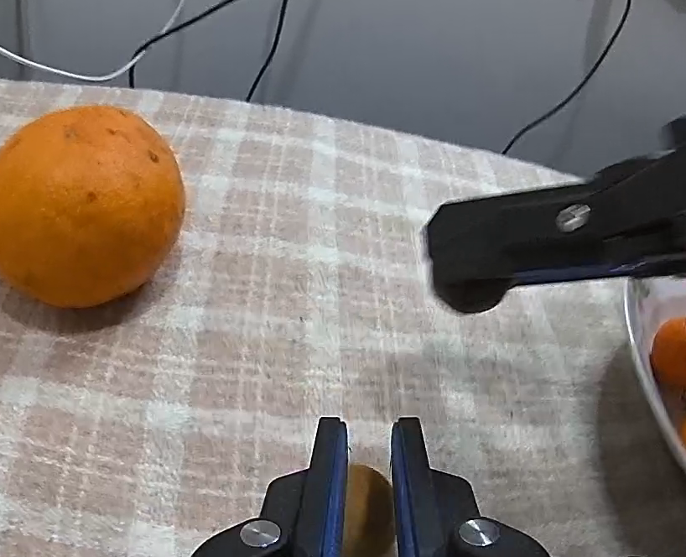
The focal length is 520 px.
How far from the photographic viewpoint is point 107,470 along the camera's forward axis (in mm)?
126

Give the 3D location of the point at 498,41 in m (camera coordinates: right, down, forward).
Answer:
(0.135, -0.212, 0.409)

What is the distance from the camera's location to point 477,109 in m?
0.46

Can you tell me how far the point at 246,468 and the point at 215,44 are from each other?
375 mm

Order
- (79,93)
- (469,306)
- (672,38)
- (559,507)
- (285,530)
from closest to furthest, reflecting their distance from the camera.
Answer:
(285,530) → (469,306) → (559,507) → (79,93) → (672,38)

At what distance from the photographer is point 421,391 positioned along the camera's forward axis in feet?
0.57

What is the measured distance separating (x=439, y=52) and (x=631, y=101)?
214 millimetres

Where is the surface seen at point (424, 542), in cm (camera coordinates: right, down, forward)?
(1.3, 4.3, 7.6)

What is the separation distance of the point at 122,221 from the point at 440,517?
4.51 inches

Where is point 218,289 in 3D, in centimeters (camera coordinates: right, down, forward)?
(-4.5, 0.4, 18.3)

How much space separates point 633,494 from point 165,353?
0.18 meters

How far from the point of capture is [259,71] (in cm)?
42.5

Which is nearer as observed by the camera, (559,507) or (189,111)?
(559,507)

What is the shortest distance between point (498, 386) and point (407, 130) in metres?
0.34

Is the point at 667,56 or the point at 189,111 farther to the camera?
the point at 667,56

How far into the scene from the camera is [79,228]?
0.13m

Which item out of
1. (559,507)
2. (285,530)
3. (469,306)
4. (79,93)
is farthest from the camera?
(79,93)

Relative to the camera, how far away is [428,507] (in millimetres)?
84

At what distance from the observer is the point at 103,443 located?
13.1 cm

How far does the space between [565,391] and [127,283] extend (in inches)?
6.60

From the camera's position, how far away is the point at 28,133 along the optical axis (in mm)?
137

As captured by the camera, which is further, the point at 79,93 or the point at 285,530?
the point at 79,93

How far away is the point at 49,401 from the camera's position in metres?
0.13
